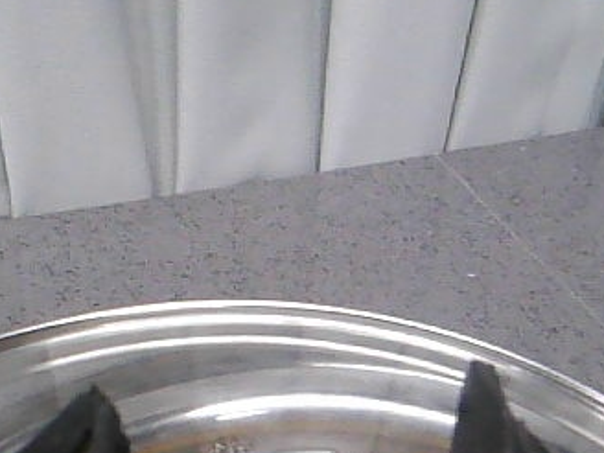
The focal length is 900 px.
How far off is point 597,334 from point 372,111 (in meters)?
0.20

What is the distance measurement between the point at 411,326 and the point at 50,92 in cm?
32.7

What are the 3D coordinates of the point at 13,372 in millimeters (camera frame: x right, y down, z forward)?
(-58, 29, 181)

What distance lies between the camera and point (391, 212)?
0.55 m

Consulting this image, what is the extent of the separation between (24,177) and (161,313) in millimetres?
331

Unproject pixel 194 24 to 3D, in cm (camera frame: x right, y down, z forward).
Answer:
(-5.7, -10.7, 48.8)

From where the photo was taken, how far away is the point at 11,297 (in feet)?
1.50

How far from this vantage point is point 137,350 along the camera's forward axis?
0.19 meters

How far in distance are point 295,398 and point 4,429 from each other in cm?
5.9

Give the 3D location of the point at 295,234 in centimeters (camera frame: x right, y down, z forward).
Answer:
(-0.4, 0.5, 52.0)

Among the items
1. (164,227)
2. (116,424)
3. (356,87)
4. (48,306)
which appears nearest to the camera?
(116,424)

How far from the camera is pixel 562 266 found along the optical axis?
509 millimetres

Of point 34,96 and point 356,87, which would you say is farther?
point 356,87

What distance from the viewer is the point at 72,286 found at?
1.533 ft

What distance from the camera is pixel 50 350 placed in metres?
0.19

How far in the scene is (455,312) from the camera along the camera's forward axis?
0.47 meters

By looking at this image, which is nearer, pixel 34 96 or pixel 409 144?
pixel 34 96

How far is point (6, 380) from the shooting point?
0.18m

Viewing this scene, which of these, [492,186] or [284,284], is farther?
[492,186]

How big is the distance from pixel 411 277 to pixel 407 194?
0.09m

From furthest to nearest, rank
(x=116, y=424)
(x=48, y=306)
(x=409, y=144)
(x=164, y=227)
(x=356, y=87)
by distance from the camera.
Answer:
(x=409, y=144), (x=356, y=87), (x=164, y=227), (x=48, y=306), (x=116, y=424)

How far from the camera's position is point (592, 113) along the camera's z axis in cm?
64.5

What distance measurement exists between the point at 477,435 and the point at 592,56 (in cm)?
54.4
